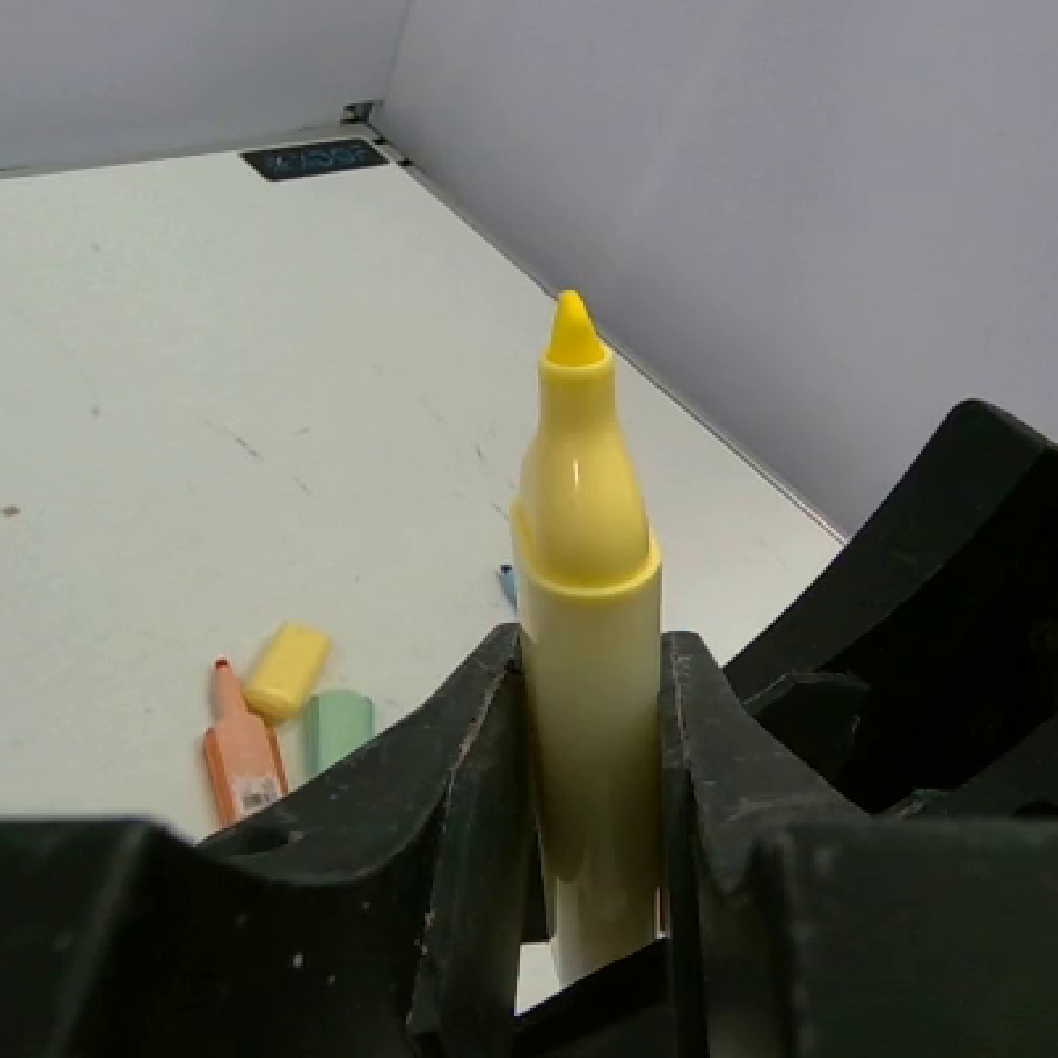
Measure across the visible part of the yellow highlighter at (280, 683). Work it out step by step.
Real size ≈ 4.2 cm
Opposite edges: (263, 713), (313, 629)
Size in pixels = √((313 − 263)² + (713 − 629)²) = 98 px
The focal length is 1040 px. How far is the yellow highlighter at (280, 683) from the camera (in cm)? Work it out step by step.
Depth = focal length × real size / size in pixels = 1040 × 4.2 / 98 = 44.6 cm
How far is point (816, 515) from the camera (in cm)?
68.5
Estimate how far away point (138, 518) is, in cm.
46.4
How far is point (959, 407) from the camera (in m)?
0.173
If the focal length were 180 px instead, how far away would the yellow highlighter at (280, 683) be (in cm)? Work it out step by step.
Depth = focal length × real size / size in pixels = 180 × 4.2 / 98 = 7.7 cm
